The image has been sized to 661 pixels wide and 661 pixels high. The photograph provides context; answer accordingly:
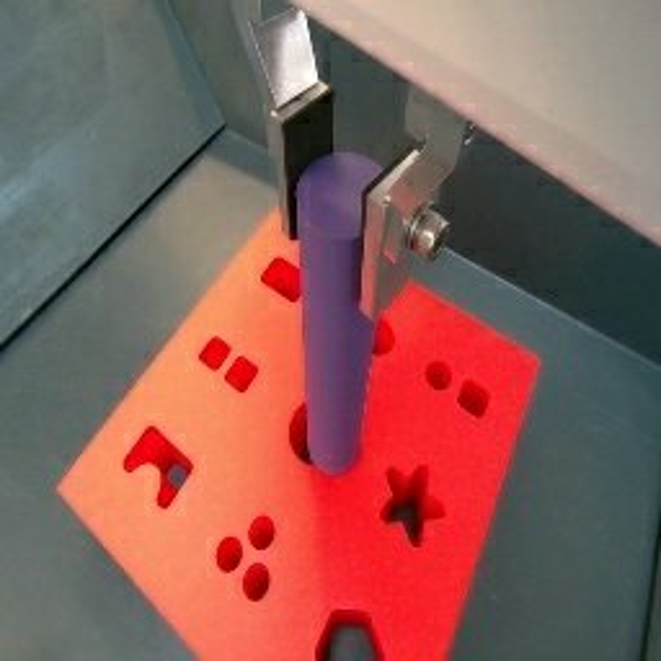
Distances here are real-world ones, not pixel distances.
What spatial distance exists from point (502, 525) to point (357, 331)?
190mm

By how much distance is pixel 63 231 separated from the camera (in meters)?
0.386

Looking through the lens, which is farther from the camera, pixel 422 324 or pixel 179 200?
pixel 179 200

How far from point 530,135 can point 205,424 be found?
0.237m

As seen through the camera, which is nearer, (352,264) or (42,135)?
(352,264)

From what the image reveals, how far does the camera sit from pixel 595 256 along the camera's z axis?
0.311 metres

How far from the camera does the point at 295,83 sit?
0.424ft

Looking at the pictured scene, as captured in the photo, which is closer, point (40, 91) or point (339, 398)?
point (339, 398)

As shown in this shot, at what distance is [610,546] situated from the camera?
26.9 cm

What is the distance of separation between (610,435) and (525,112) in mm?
313

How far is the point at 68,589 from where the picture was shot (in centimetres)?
26.9

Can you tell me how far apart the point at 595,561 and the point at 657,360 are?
0.484 ft

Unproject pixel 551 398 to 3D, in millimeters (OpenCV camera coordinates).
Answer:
(182, 41, 319)

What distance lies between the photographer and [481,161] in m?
0.322

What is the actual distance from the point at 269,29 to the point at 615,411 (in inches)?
13.06

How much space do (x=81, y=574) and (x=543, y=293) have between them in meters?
0.399

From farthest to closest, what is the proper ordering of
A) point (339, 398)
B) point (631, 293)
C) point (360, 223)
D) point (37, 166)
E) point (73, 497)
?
point (37, 166) → point (631, 293) → point (73, 497) → point (339, 398) → point (360, 223)

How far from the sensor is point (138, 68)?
438 millimetres

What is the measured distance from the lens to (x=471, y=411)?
11.19 inches

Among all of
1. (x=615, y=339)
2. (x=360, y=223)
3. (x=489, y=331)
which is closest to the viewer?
(x=360, y=223)

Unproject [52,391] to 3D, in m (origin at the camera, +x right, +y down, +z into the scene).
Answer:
(-0.228, 0.039, 0.337)

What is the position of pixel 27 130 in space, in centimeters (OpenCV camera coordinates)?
(-28.1, -14.2, 37.8)

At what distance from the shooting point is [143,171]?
433mm
